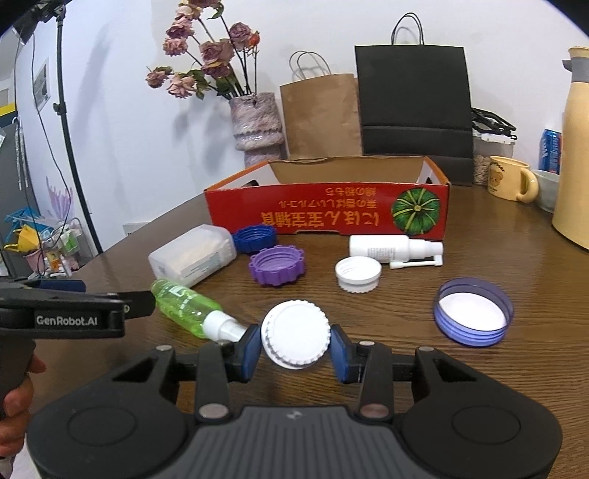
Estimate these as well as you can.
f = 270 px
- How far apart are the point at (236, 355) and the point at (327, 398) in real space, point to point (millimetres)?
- 83 millimetres
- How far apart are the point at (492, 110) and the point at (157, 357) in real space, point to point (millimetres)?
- 807 millimetres
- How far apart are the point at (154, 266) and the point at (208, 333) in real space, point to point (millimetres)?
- 146 millimetres
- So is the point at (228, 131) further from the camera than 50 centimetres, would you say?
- yes
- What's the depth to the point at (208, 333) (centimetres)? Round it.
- 19 centimetres
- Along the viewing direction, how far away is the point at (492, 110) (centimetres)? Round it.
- 48 centimetres
